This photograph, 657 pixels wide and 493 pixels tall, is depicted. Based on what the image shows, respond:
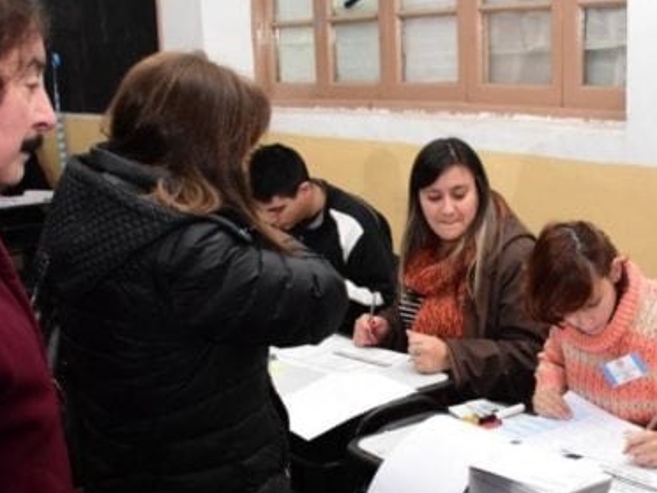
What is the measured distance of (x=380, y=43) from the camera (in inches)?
153

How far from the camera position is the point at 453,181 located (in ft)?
8.36

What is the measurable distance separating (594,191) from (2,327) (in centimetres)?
214

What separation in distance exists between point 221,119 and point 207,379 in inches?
15.1

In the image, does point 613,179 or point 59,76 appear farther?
point 59,76

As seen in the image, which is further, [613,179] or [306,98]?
[306,98]

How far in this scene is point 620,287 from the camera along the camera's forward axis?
201cm

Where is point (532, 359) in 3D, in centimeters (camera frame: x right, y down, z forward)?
(47, 26, 237)

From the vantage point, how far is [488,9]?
3.39 m

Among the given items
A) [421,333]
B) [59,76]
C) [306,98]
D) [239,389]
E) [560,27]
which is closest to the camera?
[239,389]

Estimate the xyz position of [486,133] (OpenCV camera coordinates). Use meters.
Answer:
(0.49, -0.35, 3.25)

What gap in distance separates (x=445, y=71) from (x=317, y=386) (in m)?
1.63

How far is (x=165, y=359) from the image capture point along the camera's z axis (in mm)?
1554

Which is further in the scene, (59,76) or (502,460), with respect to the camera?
(59,76)

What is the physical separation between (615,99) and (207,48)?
1.97 metres

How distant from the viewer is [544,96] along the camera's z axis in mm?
3181

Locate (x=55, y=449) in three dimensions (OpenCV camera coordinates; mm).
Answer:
(-283, 213, 1115)

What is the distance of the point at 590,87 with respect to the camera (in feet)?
9.99

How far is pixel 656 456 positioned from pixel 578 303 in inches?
13.2

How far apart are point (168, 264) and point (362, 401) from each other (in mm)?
848

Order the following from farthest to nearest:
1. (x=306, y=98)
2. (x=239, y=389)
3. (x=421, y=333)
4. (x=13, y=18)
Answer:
1. (x=306, y=98)
2. (x=421, y=333)
3. (x=239, y=389)
4. (x=13, y=18)

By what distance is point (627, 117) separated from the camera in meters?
2.76

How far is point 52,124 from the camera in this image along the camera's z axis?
47.8 inches
